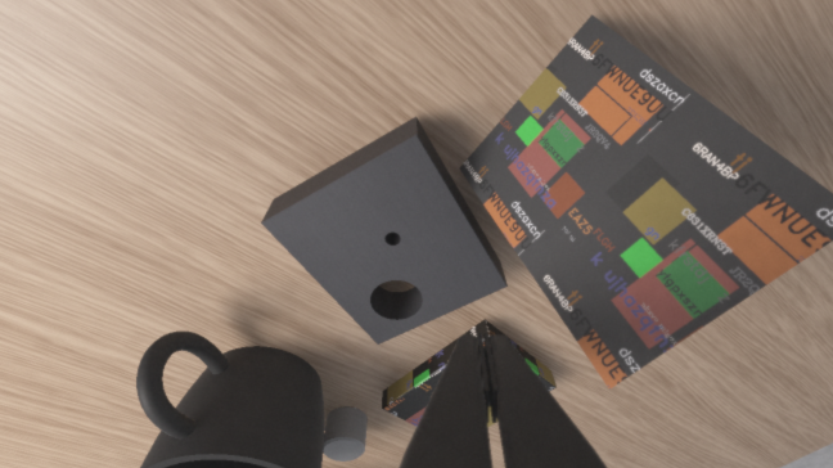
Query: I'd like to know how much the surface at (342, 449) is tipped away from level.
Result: ~0 deg.
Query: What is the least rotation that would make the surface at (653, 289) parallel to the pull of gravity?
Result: ~26 deg.
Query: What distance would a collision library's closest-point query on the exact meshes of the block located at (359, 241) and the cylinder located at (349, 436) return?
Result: ~3.4 inches.
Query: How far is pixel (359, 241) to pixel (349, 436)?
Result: ~6.0 inches.
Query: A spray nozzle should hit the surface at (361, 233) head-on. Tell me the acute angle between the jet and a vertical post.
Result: ~0 deg.
